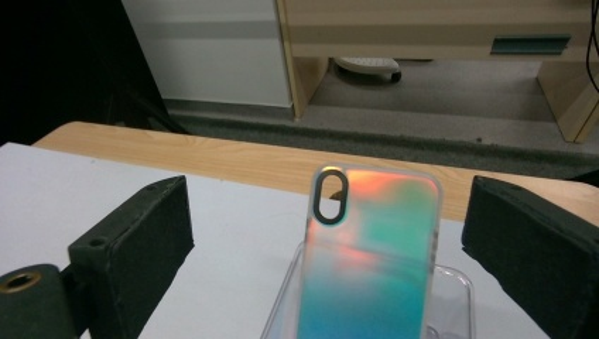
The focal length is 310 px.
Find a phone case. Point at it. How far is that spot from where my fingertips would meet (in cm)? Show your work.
Where the fingertips would meet: at (323, 186), depth ≈ 11.2 cm
Phone case: at (370, 245), depth ≈ 17.2 cm
Ahead = object depth - fingertip depth = 17.2 - 11.2 = 6.0 cm
Right of the fingertips ≈ 3.1 cm
Down from the fingertips ≈ 3.6 cm
Total distance = √(ahead² + right² + down²) = √(6.0² + 3.1² + 3.6²) = 7.7 cm
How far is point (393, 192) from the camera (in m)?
0.17
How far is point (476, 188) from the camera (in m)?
0.09
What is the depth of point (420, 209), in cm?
16.5
